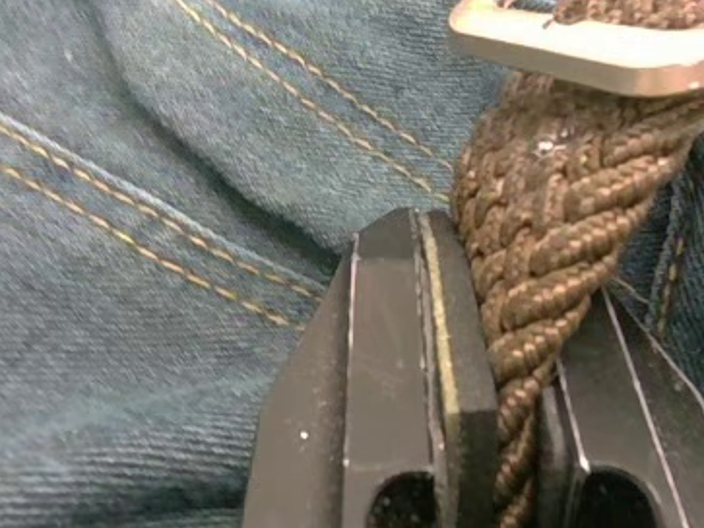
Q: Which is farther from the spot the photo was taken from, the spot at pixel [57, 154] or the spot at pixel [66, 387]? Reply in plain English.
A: I'd go with the spot at pixel [57, 154].
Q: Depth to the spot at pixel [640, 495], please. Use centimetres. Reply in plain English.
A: The camera is 5.5 cm from the spot at pixel [640, 495].
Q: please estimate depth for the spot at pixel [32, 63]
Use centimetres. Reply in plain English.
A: 13.3 cm from the camera.
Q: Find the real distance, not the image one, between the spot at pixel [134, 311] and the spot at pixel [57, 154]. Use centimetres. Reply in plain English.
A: Estimated: 3.2 cm.
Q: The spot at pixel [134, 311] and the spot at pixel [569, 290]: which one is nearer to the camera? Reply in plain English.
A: the spot at pixel [569, 290]
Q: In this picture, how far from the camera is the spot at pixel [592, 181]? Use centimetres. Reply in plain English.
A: Looks like 6.3 cm.
